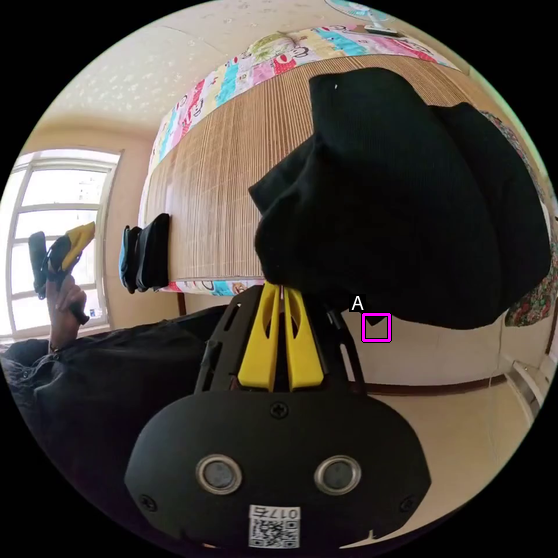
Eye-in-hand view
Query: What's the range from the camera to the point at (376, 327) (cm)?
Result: Approximately 90.2 centimetres
